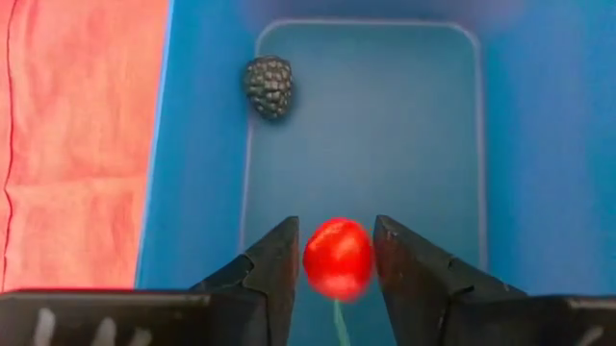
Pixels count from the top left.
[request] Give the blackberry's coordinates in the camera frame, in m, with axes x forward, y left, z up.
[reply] (0.134, 0.018, 0.039)
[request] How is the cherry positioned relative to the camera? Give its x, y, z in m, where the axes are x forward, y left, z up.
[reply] (0.099, -0.009, -0.026)
